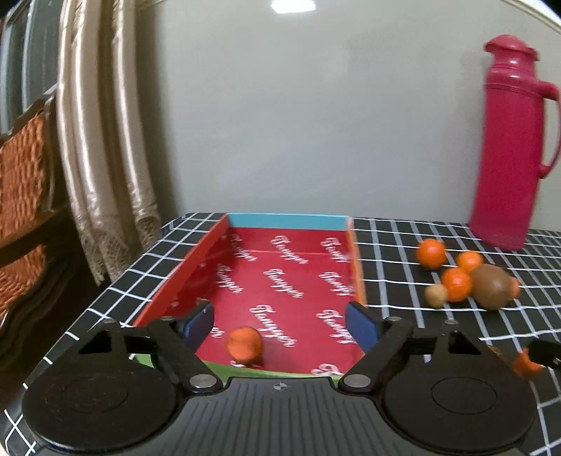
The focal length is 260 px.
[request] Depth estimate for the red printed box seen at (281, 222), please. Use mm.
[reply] The depth is 357mm.
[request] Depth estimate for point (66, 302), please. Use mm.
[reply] The depth is 508mm.
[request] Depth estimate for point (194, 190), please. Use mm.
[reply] The depth is 581mm.
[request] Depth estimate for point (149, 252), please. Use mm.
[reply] The depth is 395mm.
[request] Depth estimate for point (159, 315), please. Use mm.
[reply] The depth is 202mm.
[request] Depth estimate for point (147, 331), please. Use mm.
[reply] The depth is 87mm.
